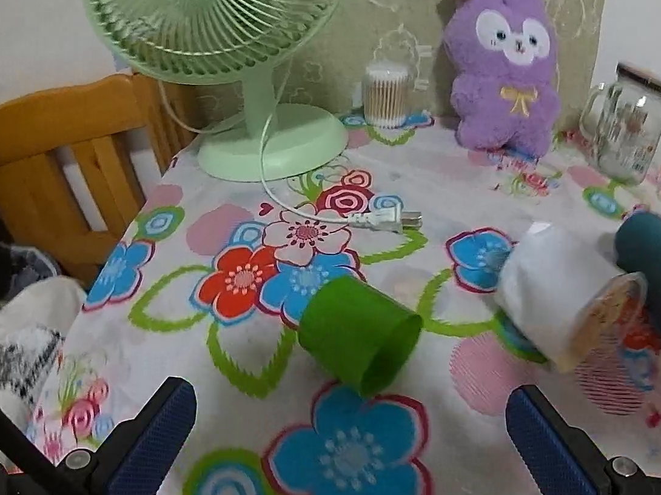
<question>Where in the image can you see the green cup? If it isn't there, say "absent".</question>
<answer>(x=359, y=335)</answer>
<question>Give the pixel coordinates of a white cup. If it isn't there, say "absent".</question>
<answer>(x=564, y=298)</answer>
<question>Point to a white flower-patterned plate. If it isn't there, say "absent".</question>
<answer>absent</answer>
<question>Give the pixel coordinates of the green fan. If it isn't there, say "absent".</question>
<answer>(x=224, y=4)</answer>
